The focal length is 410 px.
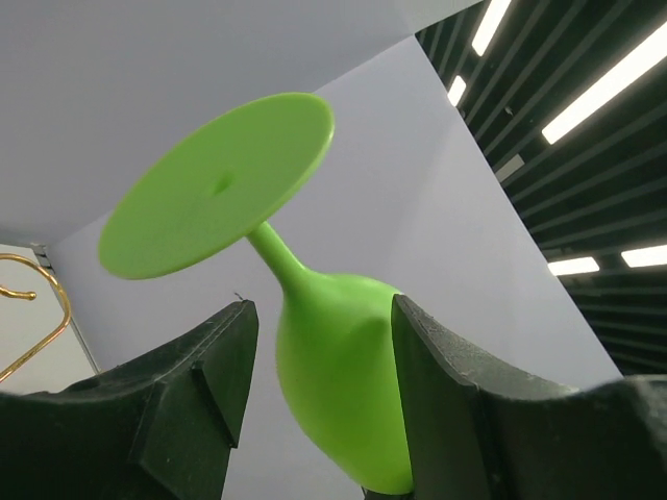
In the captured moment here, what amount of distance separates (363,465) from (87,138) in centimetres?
71.2

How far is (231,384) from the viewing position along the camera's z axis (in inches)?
4.28

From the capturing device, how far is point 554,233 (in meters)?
3.11

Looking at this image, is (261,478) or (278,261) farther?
(261,478)

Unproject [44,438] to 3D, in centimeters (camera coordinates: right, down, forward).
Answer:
(-3.3, 2.1, 4.6)

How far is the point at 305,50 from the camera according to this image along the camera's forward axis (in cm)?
75.3

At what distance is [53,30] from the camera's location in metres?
0.48

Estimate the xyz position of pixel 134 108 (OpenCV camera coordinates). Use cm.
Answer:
(-33.3, -23.8, 66.3)

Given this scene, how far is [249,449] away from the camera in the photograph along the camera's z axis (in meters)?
0.82

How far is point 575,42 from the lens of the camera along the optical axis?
1949mm

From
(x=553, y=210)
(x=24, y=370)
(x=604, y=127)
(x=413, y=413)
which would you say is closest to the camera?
(x=413, y=413)

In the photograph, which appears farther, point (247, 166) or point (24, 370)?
point (24, 370)

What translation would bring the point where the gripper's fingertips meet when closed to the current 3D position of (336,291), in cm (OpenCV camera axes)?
(0.4, -0.2, 0.3)

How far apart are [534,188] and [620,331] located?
4.038 ft

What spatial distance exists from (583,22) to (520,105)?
0.78 m

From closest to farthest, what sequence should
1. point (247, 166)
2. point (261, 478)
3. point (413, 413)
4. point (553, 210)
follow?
point (413, 413), point (247, 166), point (261, 478), point (553, 210)

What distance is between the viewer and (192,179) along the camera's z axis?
0.13 metres

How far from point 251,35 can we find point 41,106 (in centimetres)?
32.3

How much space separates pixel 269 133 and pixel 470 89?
332.3 centimetres

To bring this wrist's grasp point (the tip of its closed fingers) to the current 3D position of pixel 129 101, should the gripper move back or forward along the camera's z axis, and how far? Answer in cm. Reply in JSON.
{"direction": "forward", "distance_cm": 49.2}

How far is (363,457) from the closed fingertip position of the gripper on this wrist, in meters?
0.07

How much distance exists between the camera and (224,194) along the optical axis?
117mm

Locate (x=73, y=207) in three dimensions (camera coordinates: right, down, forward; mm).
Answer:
(-541, -95, 826)

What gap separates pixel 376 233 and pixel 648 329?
8.884ft

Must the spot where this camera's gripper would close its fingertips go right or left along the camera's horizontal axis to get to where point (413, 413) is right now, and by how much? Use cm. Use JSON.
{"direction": "right", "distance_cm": 2.3}

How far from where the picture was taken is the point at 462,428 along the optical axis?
60 millimetres

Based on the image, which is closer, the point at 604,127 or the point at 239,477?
the point at 239,477
